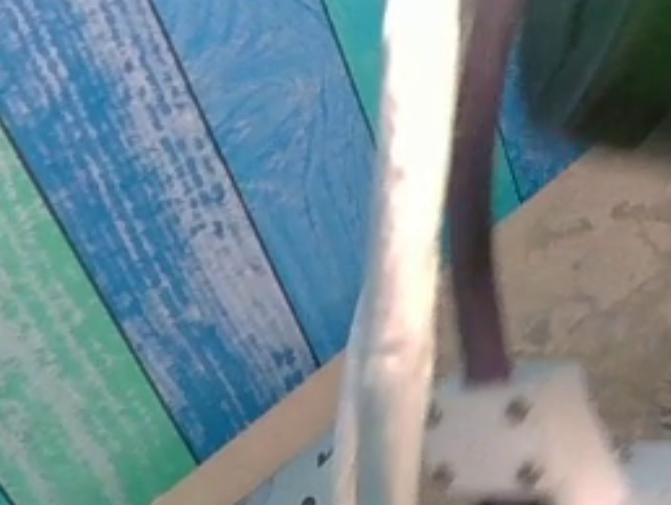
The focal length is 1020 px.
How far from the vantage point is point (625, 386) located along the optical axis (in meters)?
0.498

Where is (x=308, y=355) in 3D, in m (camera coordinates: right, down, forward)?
(-0.016, 0.063, 0.614)

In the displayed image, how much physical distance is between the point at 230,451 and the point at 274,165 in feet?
0.531

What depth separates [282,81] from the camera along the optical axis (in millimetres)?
570

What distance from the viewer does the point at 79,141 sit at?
0.506 meters

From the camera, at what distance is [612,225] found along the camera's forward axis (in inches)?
24.36

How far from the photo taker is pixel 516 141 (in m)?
0.683

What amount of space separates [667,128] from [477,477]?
0.077m

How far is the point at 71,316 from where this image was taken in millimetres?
520

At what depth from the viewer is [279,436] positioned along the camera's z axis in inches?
22.05

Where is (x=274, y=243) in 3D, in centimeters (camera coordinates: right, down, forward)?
(-3.5, -0.4, 58.6)

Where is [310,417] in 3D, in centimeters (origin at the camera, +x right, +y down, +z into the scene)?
(-1.4, 9.3, 56.6)

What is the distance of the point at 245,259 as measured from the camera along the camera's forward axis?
1.892 ft

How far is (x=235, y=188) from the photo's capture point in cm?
56.4

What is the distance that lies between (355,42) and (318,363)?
0.190 meters

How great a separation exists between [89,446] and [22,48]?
20.5 centimetres

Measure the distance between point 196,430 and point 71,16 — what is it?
0.232m
